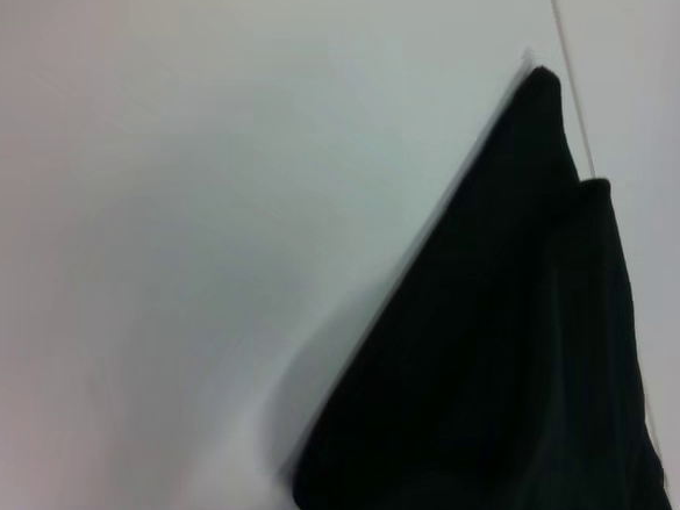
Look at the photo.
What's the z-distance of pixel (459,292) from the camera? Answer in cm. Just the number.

23.2

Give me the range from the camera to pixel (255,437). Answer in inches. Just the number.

6.5

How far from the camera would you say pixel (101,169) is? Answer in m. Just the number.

0.131

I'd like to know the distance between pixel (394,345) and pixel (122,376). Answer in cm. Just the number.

9.2

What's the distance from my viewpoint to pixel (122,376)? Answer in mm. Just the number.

135

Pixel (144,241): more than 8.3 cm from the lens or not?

yes

